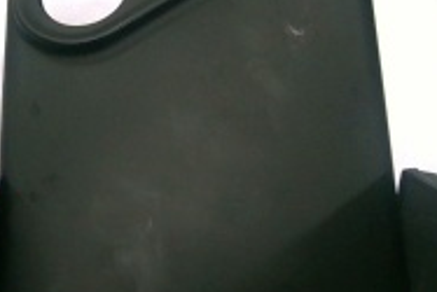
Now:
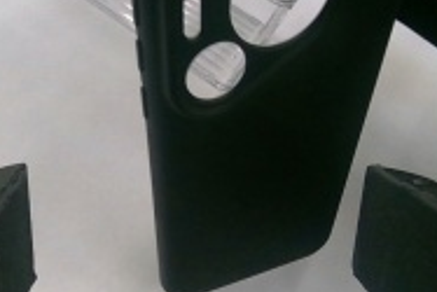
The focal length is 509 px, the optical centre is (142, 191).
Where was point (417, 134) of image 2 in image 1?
out of view
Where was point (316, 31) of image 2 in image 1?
moved
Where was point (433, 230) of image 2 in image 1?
on the gripper
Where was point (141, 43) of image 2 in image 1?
moved
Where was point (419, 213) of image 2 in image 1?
on the gripper
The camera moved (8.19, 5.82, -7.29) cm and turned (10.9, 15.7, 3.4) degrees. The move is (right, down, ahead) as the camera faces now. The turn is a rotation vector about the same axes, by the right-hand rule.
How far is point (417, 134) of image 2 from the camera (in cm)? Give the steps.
Same point in image 1: out of view, so can't triangulate
Depth by eye ≈ 38.0 cm
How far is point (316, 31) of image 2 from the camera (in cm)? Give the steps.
Same point in image 1: it moved, so can't triangulate
Depth by eye ≈ 13.8 cm
